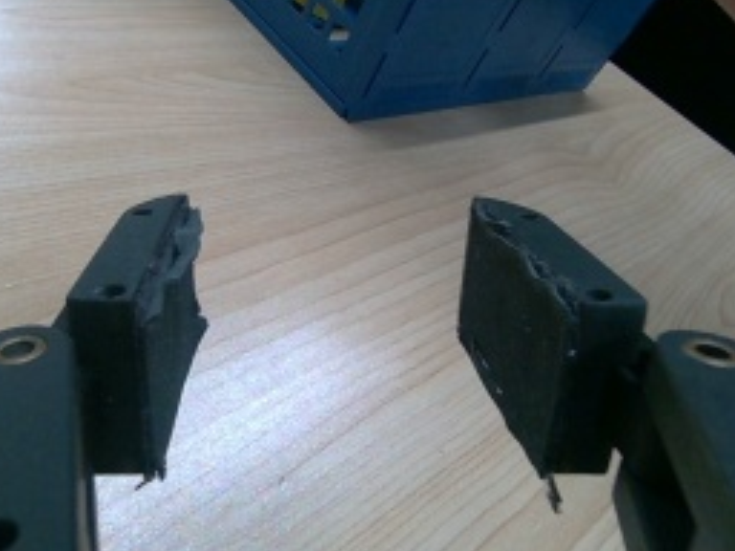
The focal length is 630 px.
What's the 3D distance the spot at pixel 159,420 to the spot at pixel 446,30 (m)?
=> 0.269 metres.
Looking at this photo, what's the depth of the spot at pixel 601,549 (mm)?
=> 207 millimetres.
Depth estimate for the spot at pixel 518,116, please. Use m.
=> 0.400 metres.
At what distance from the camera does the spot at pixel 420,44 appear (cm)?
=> 29.9 centimetres.
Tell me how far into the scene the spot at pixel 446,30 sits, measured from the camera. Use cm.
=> 30.4 centimetres.
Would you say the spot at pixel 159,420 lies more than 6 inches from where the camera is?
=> No.
